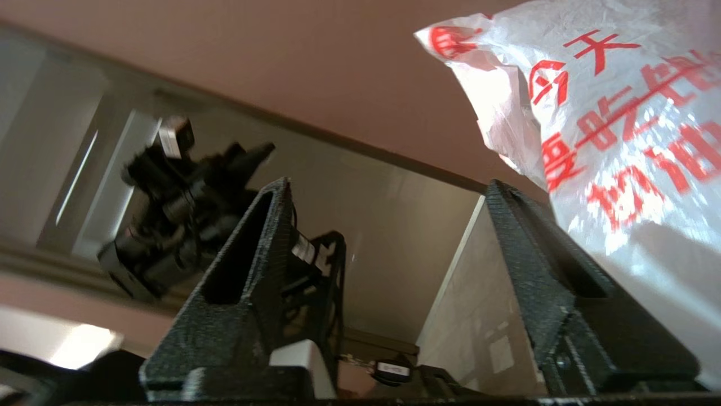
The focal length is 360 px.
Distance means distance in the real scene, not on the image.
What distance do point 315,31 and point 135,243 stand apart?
46.8cm

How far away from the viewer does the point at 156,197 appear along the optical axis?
554 millimetres

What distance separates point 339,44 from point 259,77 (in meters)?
0.146

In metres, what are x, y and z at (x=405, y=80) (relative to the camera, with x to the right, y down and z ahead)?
(0.072, -0.200, 0.582)

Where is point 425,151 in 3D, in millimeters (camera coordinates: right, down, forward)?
(117, -96, 659)

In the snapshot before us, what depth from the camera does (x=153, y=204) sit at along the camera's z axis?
1.847 feet

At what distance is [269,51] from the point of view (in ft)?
1.878

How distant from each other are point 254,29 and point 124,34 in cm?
21.6

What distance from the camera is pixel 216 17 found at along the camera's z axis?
0.545m

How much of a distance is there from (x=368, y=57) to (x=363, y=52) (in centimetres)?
1.1

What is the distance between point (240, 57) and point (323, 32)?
0.143 metres

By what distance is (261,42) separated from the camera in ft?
1.849

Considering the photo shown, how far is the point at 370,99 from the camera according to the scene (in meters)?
0.612

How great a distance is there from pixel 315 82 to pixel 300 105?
5.1 cm

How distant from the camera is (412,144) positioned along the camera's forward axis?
2.141 feet

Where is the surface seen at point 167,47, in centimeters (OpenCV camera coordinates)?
(-31.2, -25.4, 58.0)

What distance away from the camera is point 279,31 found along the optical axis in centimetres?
55.2

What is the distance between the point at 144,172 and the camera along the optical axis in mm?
524
